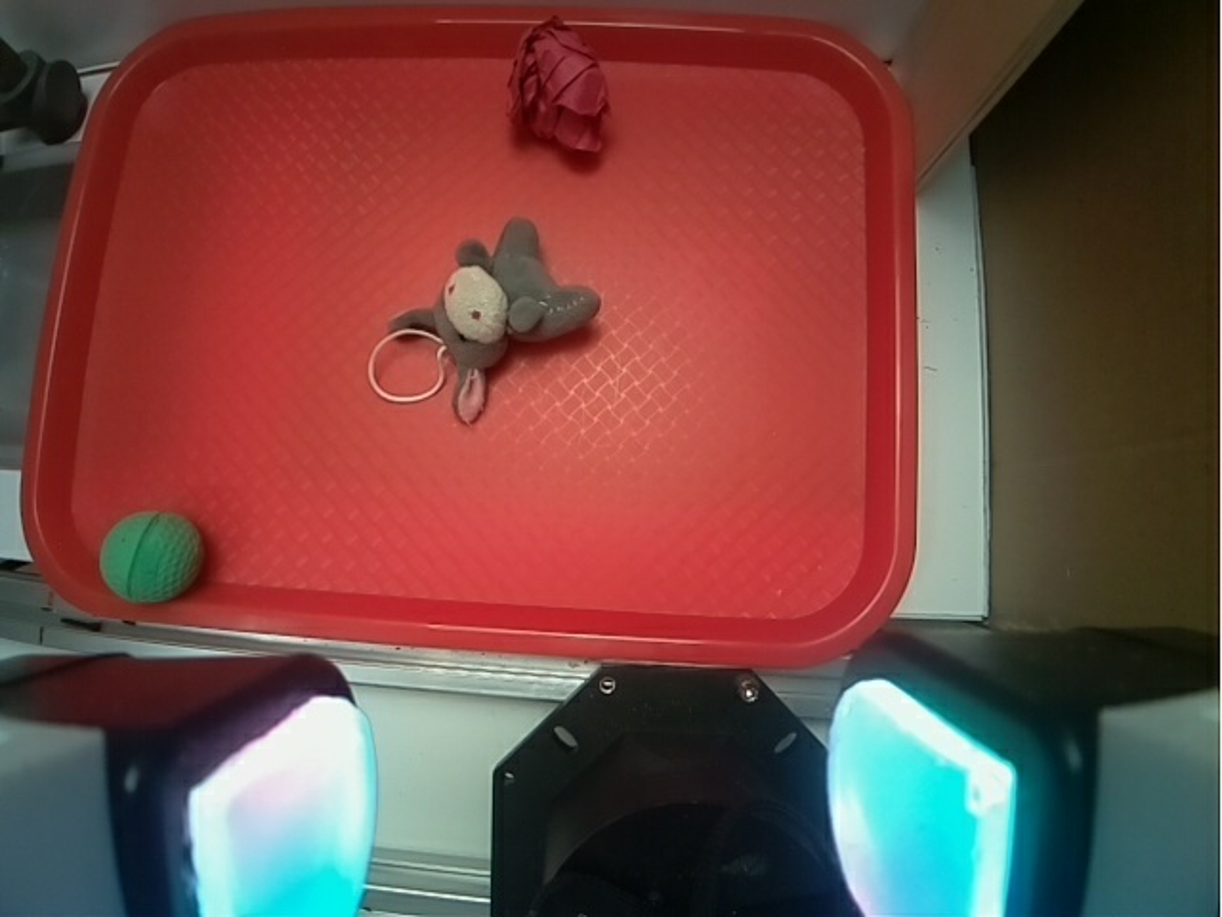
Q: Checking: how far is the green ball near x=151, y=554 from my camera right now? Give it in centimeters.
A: approximately 26.6 cm
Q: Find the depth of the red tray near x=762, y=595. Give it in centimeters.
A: approximately 29.1 cm
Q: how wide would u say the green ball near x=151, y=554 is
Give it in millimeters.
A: approximately 42 mm
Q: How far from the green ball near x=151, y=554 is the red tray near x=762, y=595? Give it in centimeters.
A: approximately 27.4 cm
